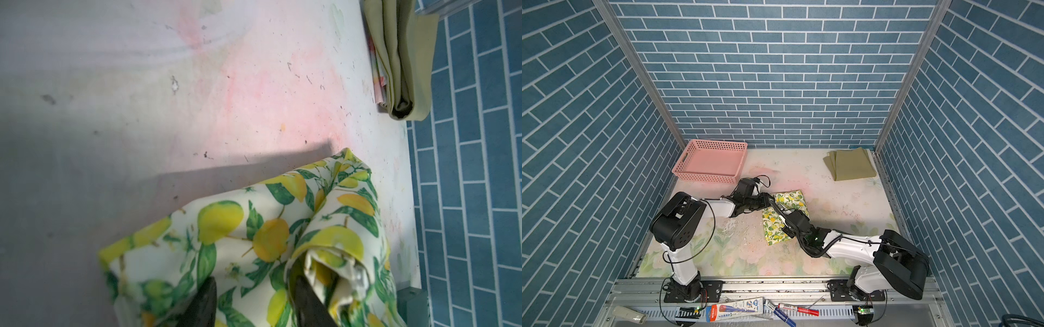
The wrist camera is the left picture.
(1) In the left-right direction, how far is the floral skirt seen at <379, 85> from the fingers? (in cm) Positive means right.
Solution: +21.6
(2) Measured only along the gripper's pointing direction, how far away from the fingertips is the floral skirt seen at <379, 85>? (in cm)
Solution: 27.9
